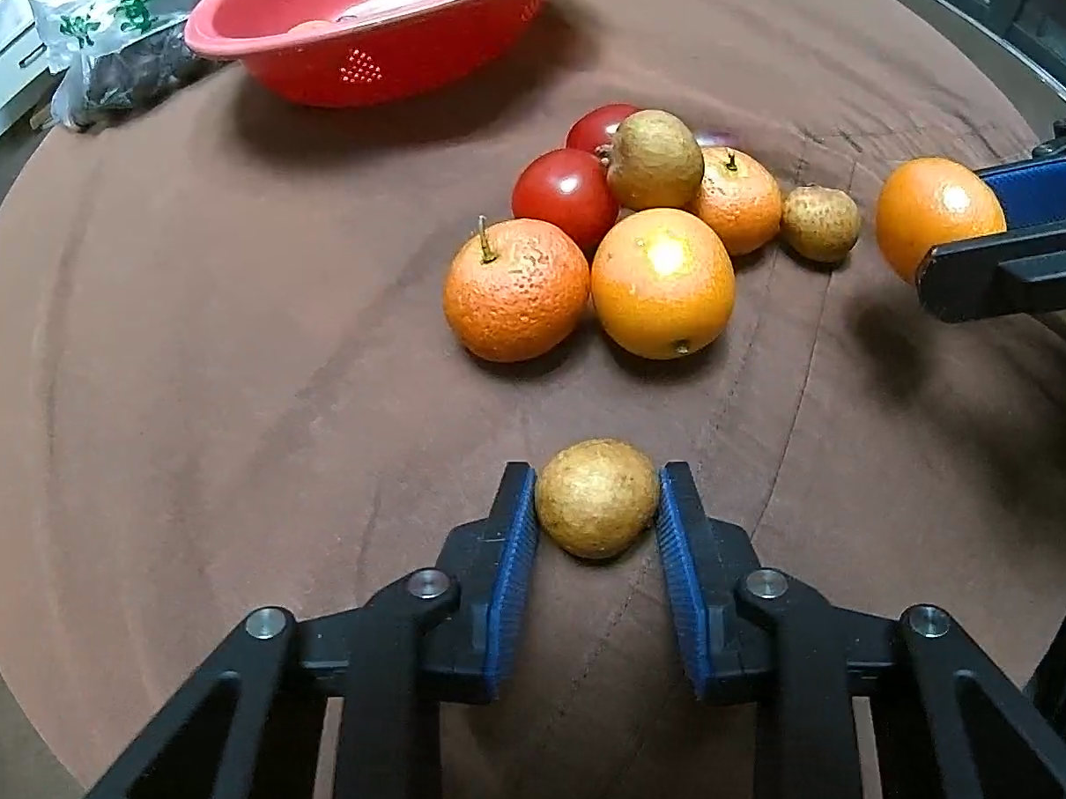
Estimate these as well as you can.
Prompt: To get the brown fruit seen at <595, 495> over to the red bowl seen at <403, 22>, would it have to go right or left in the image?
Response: left

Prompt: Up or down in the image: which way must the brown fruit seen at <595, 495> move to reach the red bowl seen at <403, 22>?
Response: up

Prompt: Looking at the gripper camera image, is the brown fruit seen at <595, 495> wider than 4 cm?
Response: No

